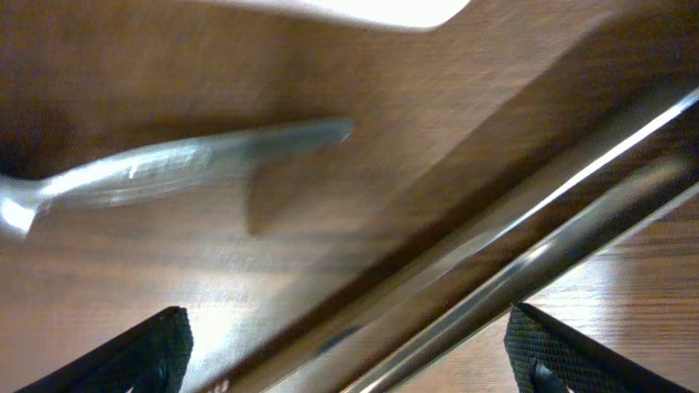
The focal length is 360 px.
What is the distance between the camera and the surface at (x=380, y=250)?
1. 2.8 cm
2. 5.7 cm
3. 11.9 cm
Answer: 3. 11.9 cm
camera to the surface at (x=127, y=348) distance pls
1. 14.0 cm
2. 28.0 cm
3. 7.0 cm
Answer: 3. 7.0 cm
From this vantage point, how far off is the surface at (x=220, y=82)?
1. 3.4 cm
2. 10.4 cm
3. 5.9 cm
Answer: 2. 10.4 cm
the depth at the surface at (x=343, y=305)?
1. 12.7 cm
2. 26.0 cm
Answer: 1. 12.7 cm
